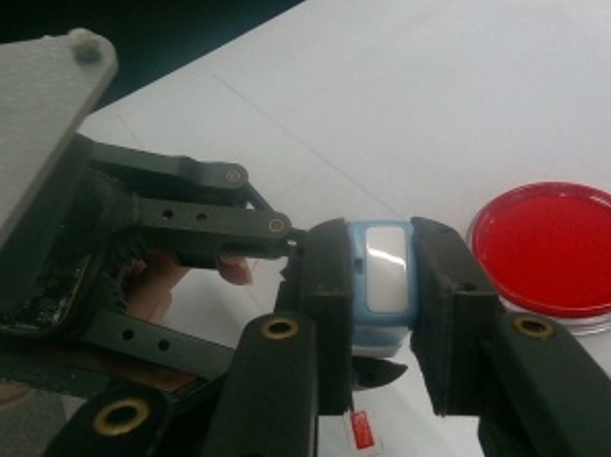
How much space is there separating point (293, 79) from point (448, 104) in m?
0.14

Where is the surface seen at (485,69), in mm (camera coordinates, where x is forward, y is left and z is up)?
(320, -132, 117)

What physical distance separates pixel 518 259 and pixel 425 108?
149mm

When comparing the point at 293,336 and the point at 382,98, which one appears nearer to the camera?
the point at 293,336

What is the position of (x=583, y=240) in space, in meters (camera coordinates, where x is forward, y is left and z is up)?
(0.194, -0.126, -0.006)

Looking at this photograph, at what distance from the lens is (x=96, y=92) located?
0.301 feet

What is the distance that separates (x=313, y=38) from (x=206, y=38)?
6.46 inches

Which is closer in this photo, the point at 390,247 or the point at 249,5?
the point at 390,247

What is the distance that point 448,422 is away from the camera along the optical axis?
0.573 ft

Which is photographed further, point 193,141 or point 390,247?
point 193,141

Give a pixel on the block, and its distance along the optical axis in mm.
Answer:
(382,284), 92 mm

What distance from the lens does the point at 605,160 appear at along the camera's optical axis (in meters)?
0.23

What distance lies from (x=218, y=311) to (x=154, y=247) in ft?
0.35

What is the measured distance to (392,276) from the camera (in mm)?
93

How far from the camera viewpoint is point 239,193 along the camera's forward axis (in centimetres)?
14.8

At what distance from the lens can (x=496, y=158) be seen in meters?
0.26

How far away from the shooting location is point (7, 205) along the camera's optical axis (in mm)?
79

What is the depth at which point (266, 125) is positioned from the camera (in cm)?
35.4
